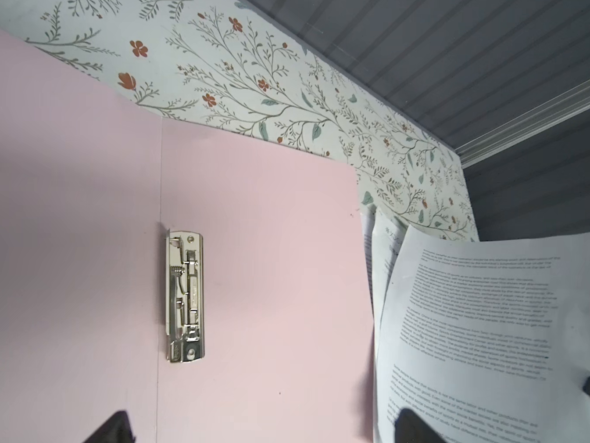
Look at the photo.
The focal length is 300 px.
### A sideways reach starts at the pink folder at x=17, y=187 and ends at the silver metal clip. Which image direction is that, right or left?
right

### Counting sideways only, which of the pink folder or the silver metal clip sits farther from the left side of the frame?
the silver metal clip

